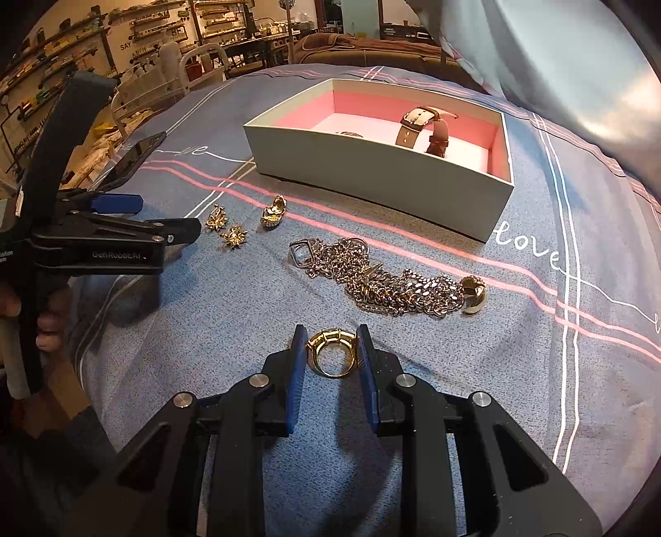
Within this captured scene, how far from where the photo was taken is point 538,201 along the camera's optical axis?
0.17 m

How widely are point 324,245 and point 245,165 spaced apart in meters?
0.14

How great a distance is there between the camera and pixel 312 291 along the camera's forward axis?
143 millimetres

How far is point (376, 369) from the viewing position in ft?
0.28

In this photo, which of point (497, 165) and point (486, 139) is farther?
point (486, 139)

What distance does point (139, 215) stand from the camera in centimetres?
20.0

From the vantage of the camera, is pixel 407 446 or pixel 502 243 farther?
pixel 502 243

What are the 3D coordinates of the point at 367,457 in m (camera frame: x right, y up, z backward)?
(0.016, -0.082, -0.086)

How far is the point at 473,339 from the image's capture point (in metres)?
0.11

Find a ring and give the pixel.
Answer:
(332, 351)

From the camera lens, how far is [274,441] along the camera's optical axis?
0.303ft

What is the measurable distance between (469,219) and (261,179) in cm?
16.9

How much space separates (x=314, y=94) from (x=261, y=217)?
16.1 cm

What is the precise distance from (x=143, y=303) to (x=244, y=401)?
0.13 metres

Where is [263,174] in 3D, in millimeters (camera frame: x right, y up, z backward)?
(-61, 84, -213)

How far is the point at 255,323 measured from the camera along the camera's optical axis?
0.13 metres

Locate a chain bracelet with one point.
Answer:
(388, 281)

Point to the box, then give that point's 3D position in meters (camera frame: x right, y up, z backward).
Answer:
(380, 174), at (0.032, 0.060, -0.153)

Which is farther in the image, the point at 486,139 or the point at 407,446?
the point at 486,139

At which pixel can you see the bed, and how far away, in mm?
(537, 371), 97 mm

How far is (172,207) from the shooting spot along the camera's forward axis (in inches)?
7.98
